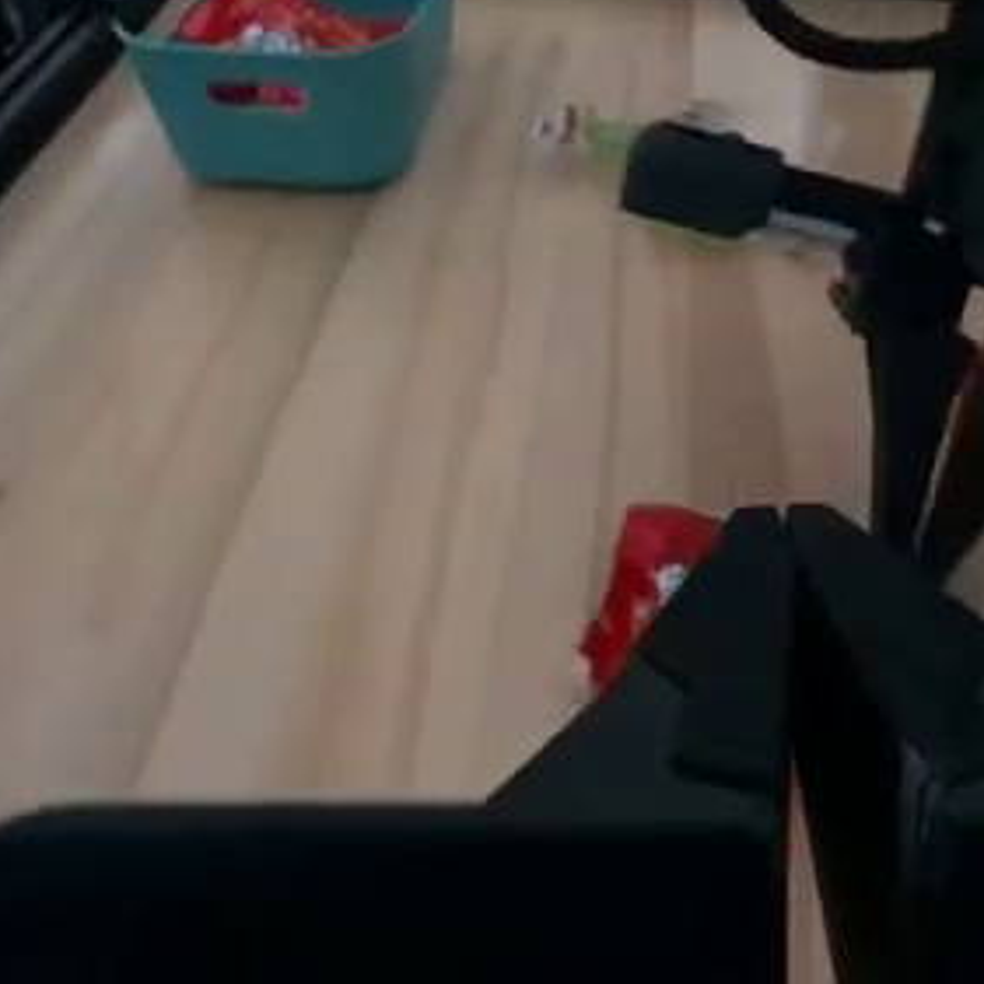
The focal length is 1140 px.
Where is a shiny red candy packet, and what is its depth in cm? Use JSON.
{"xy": [667, 534], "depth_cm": 28.3}
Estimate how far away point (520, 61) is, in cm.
49.4
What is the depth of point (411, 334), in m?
0.354
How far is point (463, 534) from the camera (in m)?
0.295
